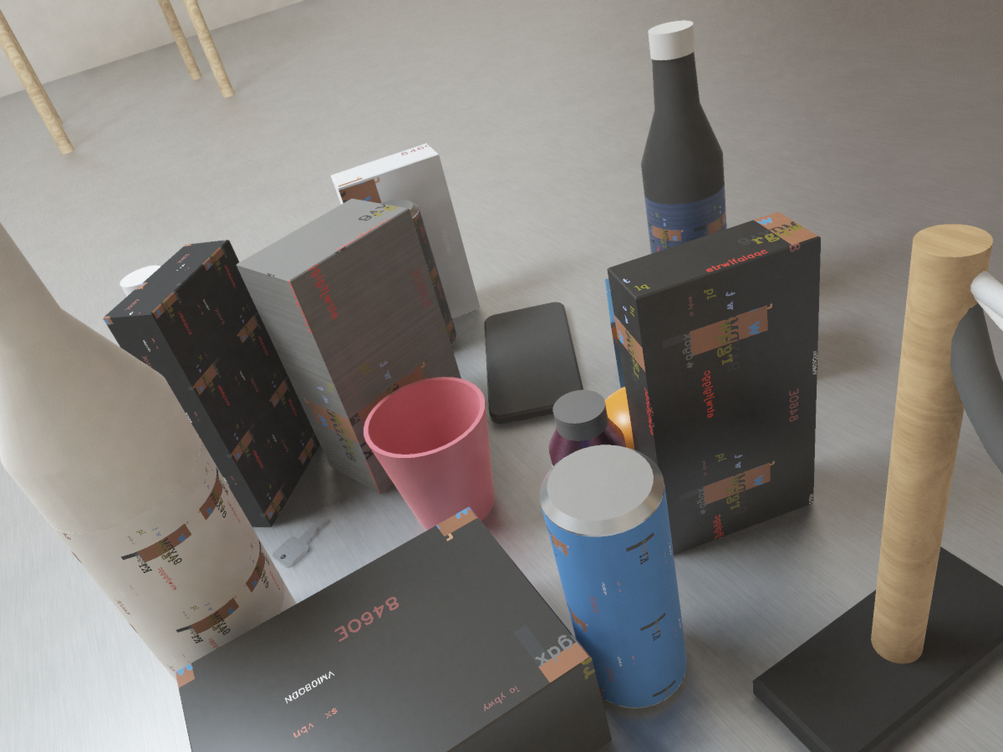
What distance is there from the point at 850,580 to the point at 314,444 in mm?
392

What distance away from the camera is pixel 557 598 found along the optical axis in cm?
44.1

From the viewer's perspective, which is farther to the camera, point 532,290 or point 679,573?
point 532,290

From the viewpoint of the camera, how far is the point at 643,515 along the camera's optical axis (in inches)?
11.98

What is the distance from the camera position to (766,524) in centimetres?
45.2

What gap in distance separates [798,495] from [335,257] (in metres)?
0.31

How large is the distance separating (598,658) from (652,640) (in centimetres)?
3.0

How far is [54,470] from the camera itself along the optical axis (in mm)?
320

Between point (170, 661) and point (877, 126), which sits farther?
point (877, 126)

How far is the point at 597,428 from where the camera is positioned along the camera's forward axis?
425 millimetres

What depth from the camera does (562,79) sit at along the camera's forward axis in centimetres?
131.2

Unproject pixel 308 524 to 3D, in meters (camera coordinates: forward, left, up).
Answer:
(0.539, 0.136, -0.105)

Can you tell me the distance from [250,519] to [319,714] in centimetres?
23.6

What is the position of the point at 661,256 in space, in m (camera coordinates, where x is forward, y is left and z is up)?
(0.372, -0.078, 0.058)

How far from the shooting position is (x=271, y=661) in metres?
0.36

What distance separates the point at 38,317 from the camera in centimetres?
31.2

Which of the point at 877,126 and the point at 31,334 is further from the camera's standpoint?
the point at 877,126
